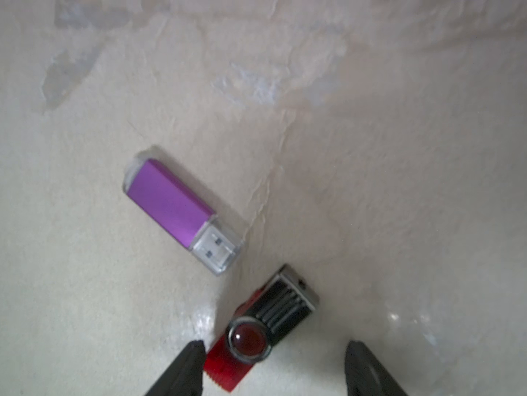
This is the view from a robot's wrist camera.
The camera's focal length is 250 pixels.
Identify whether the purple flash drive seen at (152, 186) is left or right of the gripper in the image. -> left
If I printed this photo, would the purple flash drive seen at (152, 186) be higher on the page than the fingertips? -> yes
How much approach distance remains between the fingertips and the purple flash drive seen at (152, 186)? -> 1.0 in
